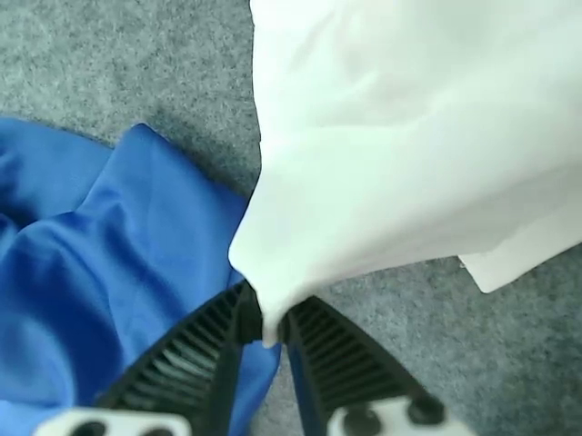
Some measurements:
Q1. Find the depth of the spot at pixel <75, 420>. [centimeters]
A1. 7 centimeters

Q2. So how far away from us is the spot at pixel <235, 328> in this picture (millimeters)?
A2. 106 millimeters

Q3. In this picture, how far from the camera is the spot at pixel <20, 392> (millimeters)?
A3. 162 millimeters

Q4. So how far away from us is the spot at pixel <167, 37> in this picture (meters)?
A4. 0.18 meters

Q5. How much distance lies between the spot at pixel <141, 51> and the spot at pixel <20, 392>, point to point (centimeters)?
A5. 15 centimeters

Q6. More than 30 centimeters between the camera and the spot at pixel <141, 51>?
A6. nope

